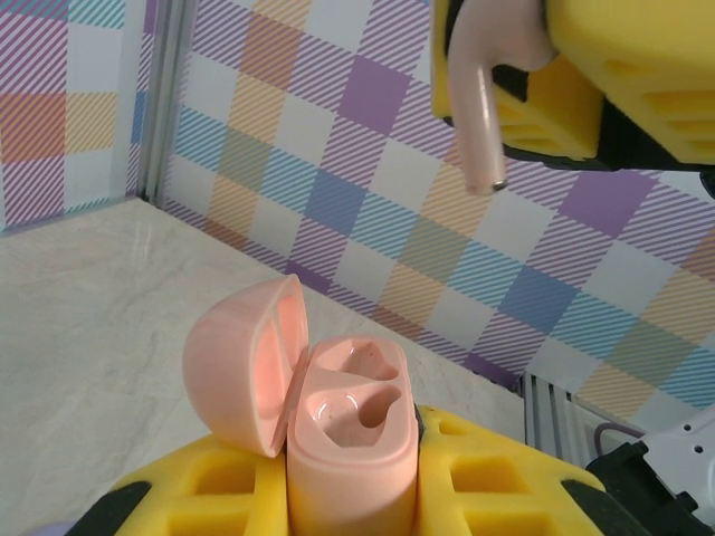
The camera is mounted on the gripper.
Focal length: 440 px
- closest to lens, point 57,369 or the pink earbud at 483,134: The pink earbud at 483,134
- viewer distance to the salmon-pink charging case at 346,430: 7.4 centimeters
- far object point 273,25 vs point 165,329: Point 273,25
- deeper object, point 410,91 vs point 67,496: Point 410,91
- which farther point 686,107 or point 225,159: Point 225,159
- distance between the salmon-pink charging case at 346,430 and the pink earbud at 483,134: 5.2 centimeters
